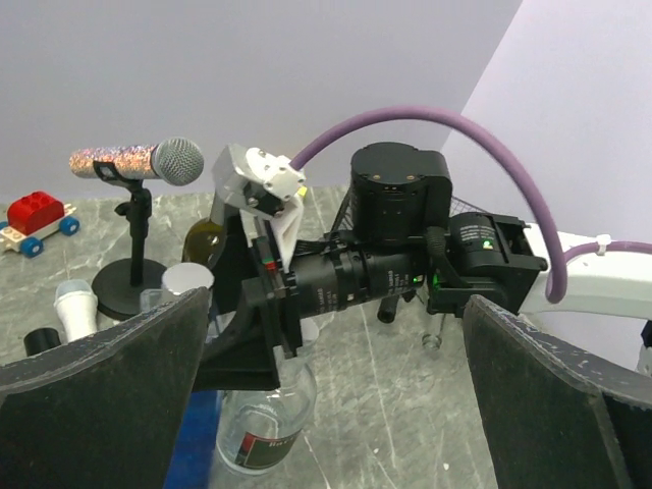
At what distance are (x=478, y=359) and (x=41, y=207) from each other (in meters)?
0.696

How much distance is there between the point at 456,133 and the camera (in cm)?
110.2

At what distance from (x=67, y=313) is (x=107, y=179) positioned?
178 mm

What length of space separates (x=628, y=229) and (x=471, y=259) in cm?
65.6

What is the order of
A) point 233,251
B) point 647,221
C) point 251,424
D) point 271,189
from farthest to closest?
point 647,221
point 251,424
point 233,251
point 271,189

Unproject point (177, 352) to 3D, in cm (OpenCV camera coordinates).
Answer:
(-4.1, 3.0, 12.6)

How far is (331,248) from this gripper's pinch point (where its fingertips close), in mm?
181

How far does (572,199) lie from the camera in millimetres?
872

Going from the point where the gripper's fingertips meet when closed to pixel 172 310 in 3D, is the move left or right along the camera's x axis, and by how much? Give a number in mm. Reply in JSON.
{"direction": "left", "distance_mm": 45}

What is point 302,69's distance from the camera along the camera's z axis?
80.6 centimetres

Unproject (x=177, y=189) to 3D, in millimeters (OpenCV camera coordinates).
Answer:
(-281, -104, 857)

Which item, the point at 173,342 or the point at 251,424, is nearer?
the point at 173,342

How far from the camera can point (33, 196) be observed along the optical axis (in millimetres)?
656

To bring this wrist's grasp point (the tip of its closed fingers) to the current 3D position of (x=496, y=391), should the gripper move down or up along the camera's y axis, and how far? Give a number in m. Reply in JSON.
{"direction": "down", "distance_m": 0.020}

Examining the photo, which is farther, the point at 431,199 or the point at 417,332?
the point at 417,332

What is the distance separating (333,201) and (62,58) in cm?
56.3

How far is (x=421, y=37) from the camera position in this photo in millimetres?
870

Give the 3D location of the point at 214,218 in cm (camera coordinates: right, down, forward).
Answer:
(-12.3, -2.9, 49.6)

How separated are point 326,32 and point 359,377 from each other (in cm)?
58.8

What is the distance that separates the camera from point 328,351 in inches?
27.44

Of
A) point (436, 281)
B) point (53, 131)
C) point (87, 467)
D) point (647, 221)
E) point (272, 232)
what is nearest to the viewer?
point (87, 467)

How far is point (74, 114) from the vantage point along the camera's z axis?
684 millimetres

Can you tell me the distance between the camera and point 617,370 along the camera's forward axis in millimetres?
82

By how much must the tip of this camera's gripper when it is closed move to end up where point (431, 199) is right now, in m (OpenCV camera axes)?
(0.069, -0.050, 0.150)

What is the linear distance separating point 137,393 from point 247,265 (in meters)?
0.257

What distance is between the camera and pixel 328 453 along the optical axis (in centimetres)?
57.6

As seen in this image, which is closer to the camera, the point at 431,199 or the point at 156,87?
the point at 431,199
